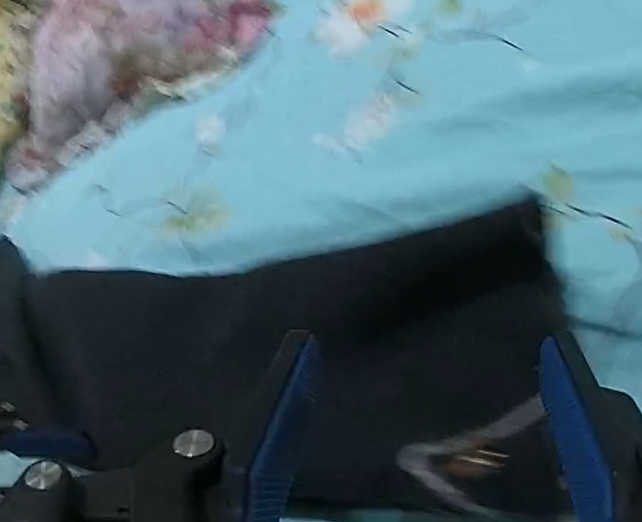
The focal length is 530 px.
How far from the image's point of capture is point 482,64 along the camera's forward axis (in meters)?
0.285

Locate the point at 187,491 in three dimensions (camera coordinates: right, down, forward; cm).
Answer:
(-2.1, 3.4, 7.3)

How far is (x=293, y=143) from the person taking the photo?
0.373m

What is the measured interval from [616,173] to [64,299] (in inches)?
14.29

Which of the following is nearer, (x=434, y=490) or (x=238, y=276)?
(x=434, y=490)

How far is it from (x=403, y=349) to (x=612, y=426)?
106 mm

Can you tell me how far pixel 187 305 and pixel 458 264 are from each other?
162 millimetres

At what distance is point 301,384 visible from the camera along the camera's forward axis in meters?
0.109

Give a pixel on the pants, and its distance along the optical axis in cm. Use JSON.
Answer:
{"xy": [261, 328], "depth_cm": 24.1}

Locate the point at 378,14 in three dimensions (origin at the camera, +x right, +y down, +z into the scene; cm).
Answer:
(4.2, -20.3, 40.5)

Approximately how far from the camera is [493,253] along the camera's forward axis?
16.9 cm

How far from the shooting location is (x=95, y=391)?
0.988 feet

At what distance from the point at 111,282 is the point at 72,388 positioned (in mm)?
77

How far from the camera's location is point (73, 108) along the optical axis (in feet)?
2.028

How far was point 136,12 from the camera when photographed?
538 millimetres

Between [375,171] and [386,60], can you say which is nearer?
[375,171]

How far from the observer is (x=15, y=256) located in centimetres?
51.7

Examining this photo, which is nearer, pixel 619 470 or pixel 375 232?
pixel 619 470
